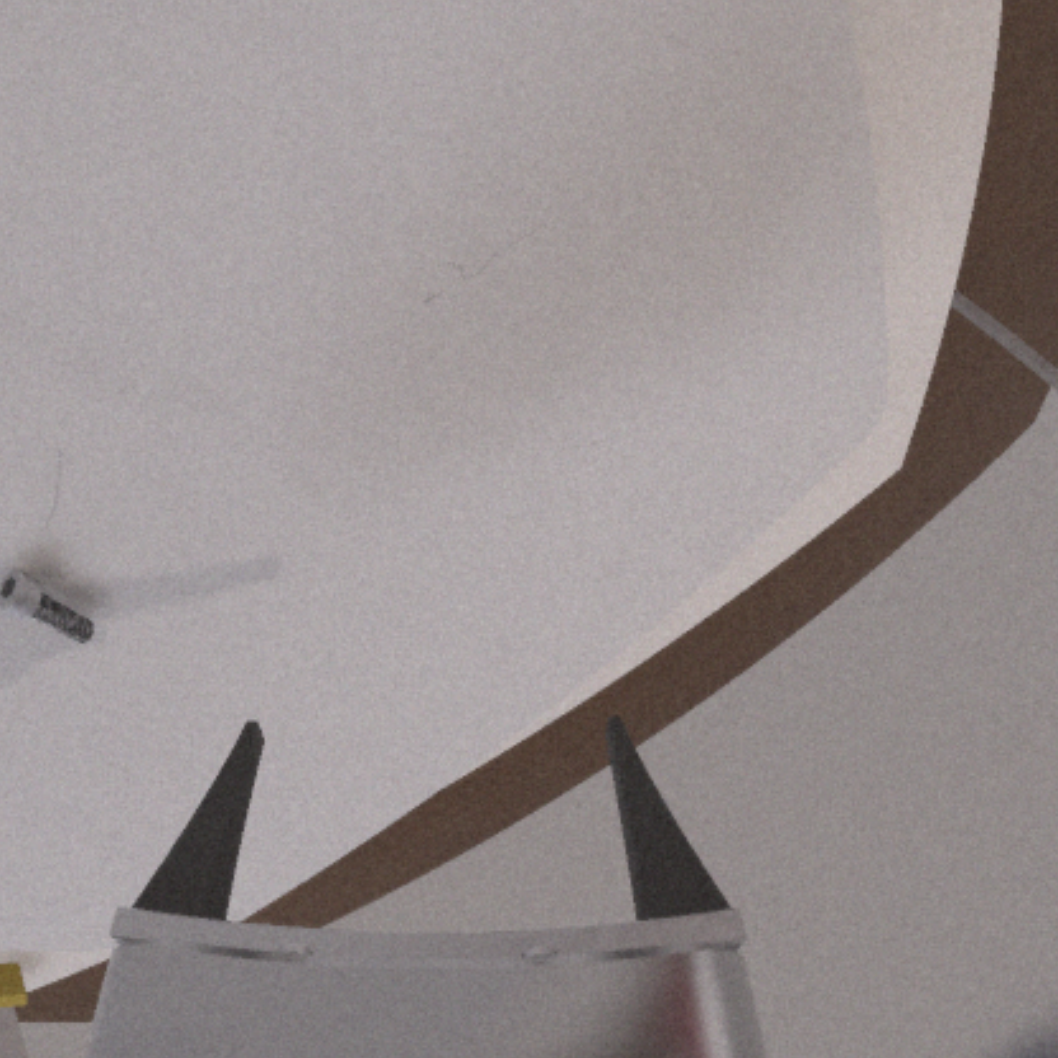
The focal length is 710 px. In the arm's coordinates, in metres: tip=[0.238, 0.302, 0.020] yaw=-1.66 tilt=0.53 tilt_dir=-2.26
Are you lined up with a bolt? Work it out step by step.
Bolt: at (34, 604)
Spot straight below the gripper: (332, 537)
Gap right in the picture ≈ -0.067 m
Gap up in the picture ≈ 0.026 m, after correcting for the viewing angle (in raw pixels, the point is below the landing spot)
Picture right, in the arm's axes = (cos(yaw), sin(yaw)) = (cos(-1.66), sin(-1.66)) = (-0.089, -0.996)
Picture up, in the arm's axes = (-sin(yaw), cos(yaw)) = (0.996, -0.089)
Move = gap right × picture right + gap up × picture up = -0.067 × (-0.089, -0.996) + 0.026 × (0.996, -0.089) = (0.032, 0.064) m
Goal = tip + move = (0.238, 0.302) + (0.032, 0.064) = (0.270, 0.366) m
Length of the move = √(0.032² + 0.064²) = 0.072 m
Lined up (within 0.02 m)? 0.072 ≥ 0.02, so no
